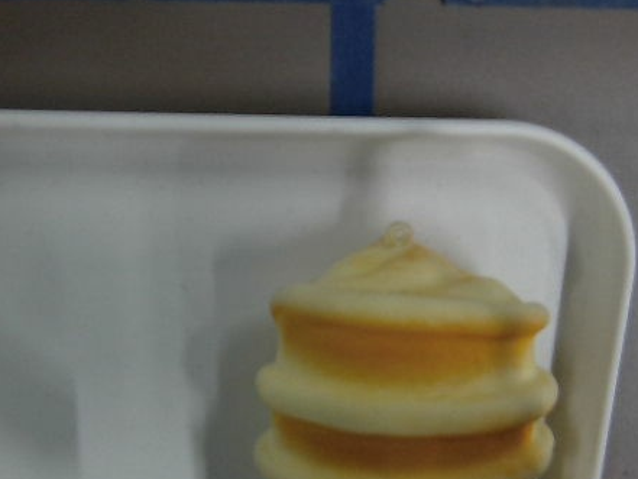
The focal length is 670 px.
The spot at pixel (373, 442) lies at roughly 126 millimeters from the camera.
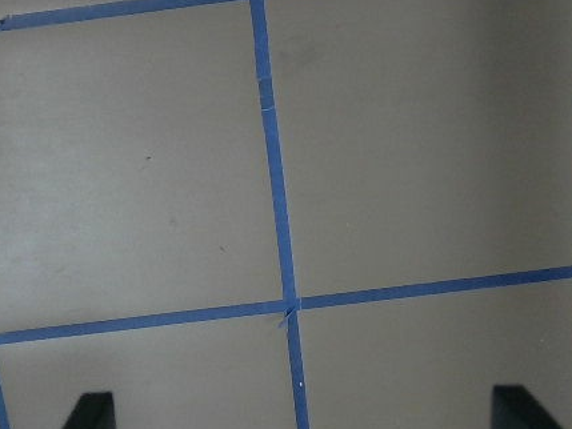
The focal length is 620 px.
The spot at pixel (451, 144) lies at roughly 469 millimeters from the camera.
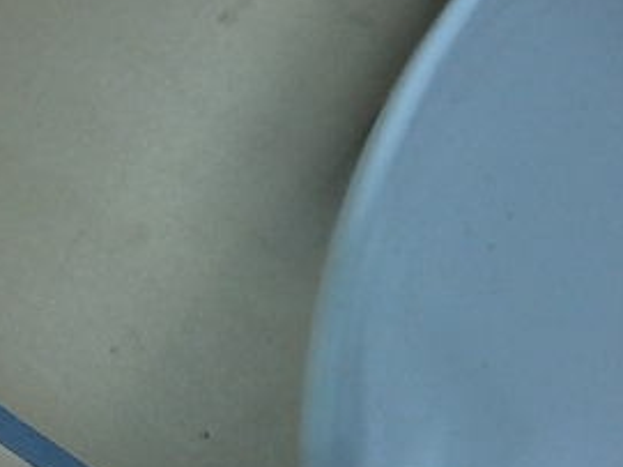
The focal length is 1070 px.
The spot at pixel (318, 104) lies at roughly 255 millimeters from the camera.
